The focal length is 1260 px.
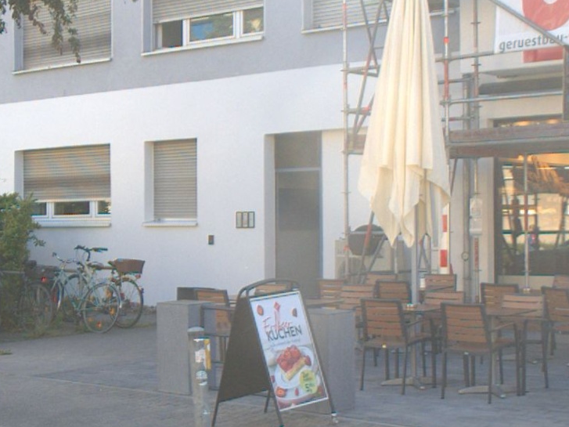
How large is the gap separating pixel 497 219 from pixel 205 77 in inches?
225

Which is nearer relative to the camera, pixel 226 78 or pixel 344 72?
pixel 344 72

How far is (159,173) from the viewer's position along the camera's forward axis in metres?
22.1

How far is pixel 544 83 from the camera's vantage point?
17.3 m

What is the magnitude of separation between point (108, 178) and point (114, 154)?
69 cm

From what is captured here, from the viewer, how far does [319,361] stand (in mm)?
10434

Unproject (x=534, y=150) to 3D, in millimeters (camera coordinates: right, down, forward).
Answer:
(3225, -775, 16855)

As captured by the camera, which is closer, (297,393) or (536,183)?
(297,393)

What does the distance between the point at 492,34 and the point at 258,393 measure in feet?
25.1

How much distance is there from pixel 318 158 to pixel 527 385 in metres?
8.74

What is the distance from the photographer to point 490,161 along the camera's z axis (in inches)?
710

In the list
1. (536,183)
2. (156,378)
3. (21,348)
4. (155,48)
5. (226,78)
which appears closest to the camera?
(156,378)

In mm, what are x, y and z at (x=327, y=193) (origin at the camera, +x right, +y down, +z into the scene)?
(662, -296, 19940)

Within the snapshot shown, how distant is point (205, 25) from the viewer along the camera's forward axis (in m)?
23.6

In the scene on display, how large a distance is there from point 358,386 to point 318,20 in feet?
29.3

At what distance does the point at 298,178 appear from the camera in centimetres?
2164

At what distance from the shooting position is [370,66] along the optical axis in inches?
640

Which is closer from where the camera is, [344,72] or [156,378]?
[156,378]

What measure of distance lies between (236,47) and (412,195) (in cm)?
806

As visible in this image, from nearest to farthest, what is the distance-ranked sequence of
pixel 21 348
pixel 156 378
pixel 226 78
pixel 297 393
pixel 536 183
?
pixel 297 393, pixel 156 378, pixel 21 348, pixel 536 183, pixel 226 78

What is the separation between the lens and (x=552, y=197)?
60.2 feet

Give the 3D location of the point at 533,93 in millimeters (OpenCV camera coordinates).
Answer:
(3365, -1555, 17632)

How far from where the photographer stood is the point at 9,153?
2418cm
